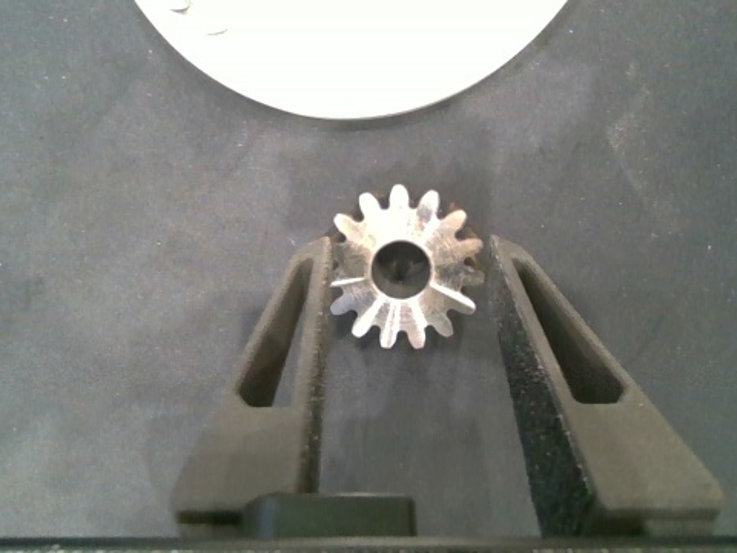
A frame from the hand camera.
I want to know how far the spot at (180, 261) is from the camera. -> 15.6 centimeters
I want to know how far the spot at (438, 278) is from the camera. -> 13.5 centimeters
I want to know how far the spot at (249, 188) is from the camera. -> 14.9 centimeters
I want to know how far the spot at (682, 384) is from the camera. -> 15.2 centimeters
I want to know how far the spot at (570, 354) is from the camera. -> 9.4 centimeters
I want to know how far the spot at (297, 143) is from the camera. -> 14.5 centimeters
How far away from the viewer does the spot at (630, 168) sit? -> 13.9 centimeters
